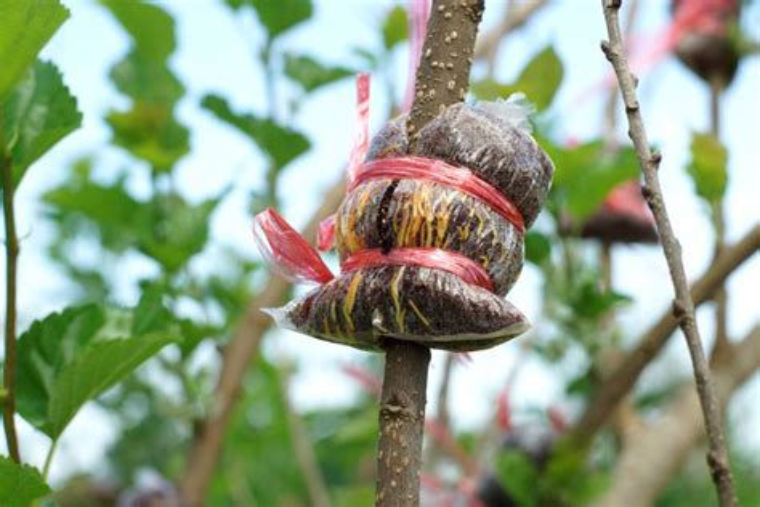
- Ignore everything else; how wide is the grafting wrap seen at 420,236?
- approx. 11.6 centimetres
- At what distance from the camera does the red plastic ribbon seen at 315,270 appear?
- approx. 75.8 centimetres
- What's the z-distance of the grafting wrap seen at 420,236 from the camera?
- approx. 70.7 centimetres
